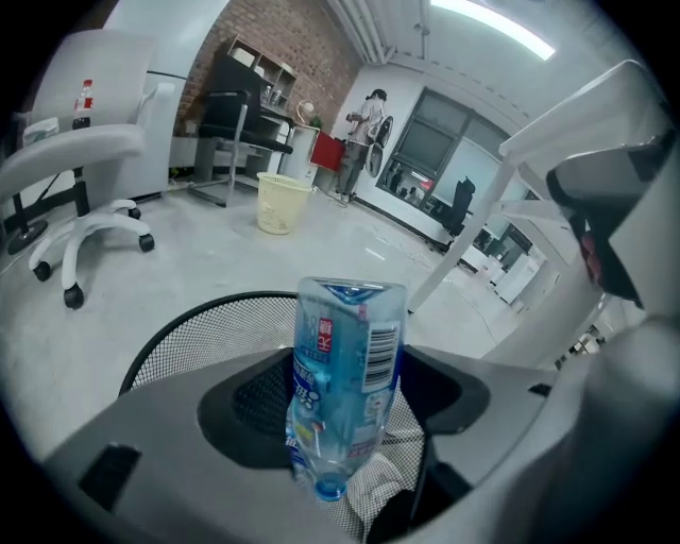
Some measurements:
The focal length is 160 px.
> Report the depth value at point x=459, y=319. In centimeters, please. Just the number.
84.1
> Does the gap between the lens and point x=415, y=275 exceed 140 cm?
Nope.
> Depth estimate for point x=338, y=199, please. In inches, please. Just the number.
85.9
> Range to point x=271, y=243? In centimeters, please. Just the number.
68.3
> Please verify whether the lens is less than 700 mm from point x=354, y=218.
Nope.
